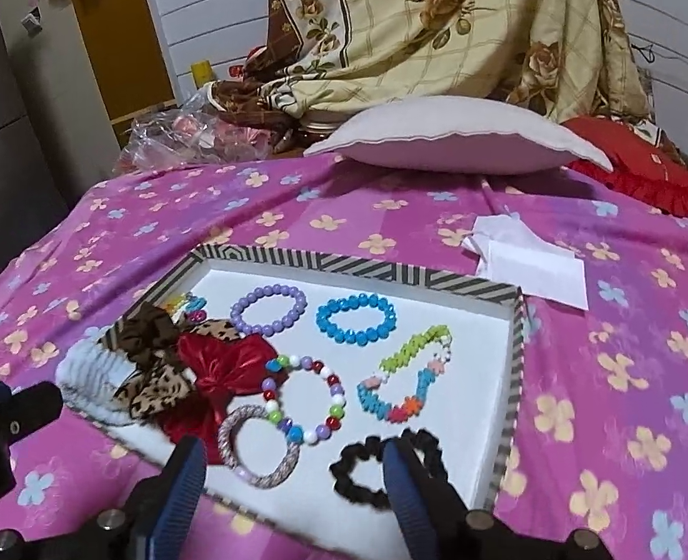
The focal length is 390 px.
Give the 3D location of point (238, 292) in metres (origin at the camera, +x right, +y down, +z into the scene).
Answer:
(-0.106, 0.011, 0.377)

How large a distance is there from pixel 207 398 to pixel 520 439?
21.9 cm

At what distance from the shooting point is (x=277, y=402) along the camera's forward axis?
10.31 inches

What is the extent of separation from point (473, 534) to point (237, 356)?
23.9 cm

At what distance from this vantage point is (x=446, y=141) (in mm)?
470

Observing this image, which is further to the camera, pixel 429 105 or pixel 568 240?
pixel 429 105

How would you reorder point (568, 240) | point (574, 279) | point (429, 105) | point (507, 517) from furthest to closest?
point (429, 105) > point (568, 240) > point (574, 279) > point (507, 517)

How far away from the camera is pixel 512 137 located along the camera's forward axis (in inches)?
17.61

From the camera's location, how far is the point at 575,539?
61 mm

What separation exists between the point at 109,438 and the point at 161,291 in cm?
16.6

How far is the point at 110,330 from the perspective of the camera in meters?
0.300

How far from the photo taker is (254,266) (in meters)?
0.392

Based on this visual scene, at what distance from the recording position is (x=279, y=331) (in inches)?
12.68

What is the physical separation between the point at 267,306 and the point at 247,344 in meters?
0.074

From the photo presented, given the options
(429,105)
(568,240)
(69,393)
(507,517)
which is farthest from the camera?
(429,105)

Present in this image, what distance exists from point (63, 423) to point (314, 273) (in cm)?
27.7

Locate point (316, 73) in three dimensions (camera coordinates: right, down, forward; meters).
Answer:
(-0.053, -0.552, 0.912)

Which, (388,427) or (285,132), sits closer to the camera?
(388,427)

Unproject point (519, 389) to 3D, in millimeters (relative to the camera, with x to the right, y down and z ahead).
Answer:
(109, 61, 209)

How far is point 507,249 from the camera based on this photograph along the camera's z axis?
361 millimetres

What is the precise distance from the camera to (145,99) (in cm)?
115.9

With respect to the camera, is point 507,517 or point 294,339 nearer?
point 507,517

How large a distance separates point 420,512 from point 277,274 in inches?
12.77
